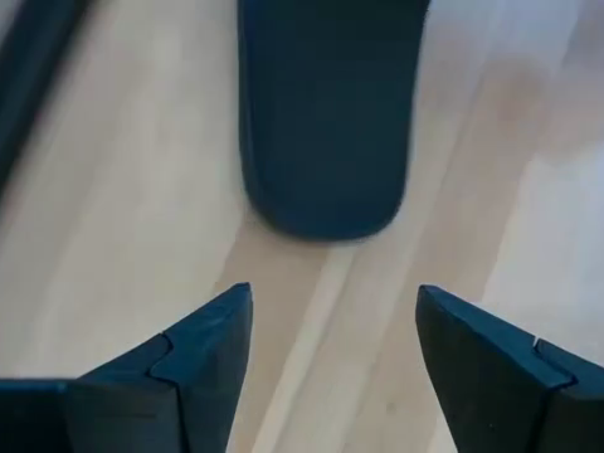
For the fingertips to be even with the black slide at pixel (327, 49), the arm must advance 135mm.
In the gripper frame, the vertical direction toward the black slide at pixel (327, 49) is up.
